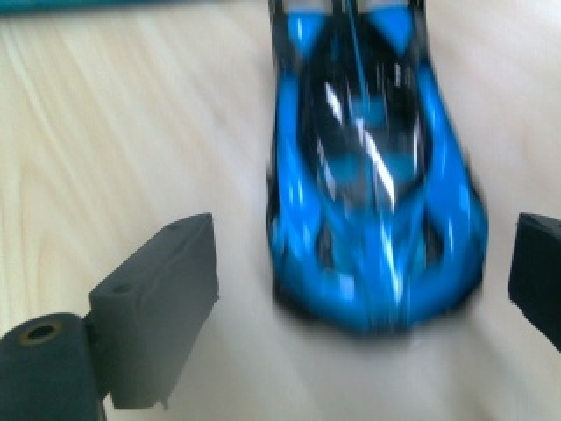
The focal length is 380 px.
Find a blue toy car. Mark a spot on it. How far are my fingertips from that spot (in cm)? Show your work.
Where the fingertips would meet: at (359, 232), depth: about 11.2 cm
Blue toy car: at (377, 218), depth: about 11.7 cm
Ahead = object depth - fingertip depth = 11.7 - 11.2 = 0.5 cm
Right of the fingertips: about 0.6 cm
Down from the fingertips: about -0.4 cm
Straight-line distance = sqrt(ahead^2 + right^2 + down^2) = sqrt(0.5^2 + 0.6^2 + (-0.4)^2) = 0.9 cm
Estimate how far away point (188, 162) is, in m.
0.162
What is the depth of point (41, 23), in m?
0.221
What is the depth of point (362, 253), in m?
0.114
